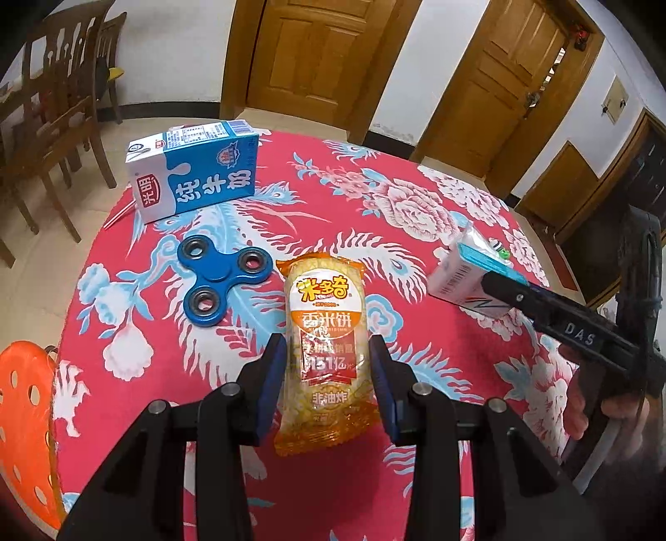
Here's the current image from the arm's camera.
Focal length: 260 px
The distance from the camera to pixel (x=495, y=99) comes out to 129.9 centimetres.
Between pixel (x=212, y=191) and pixel (x=207, y=81), the distance is 164.8 centimetres.
Measured from the camera, the closer of pixel (x=207, y=81) and pixel (x=212, y=191) is pixel (x=212, y=191).
Pixel (x=303, y=170) has a depth from the camera of 26.6 centimetres.
Between pixel (x=465, y=296) and pixel (x=495, y=99), the distance is 209.5 centimetres.
Pixel (x=396, y=284) has a depth from the camera of 20.6 centimetres.
Pixel (x=465, y=296) is at a depth of 19.9 centimetres.
